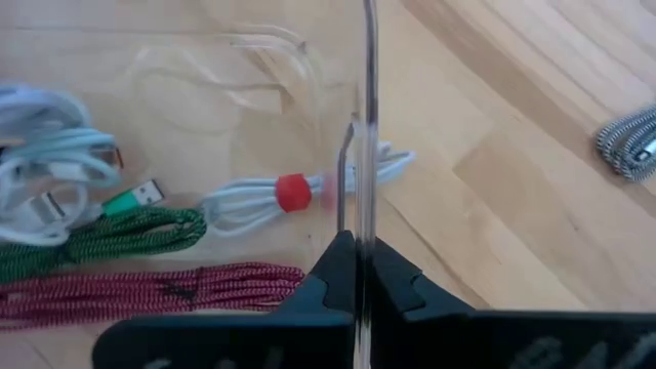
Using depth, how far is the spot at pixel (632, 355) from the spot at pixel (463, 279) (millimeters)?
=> Approximately 184 mm.
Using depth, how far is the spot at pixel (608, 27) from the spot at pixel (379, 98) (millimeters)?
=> Approximately 190 mm.
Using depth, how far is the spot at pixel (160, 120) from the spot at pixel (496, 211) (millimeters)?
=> Approximately 231 mm.
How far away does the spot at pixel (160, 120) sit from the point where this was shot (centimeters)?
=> 22.1 cm from the camera.
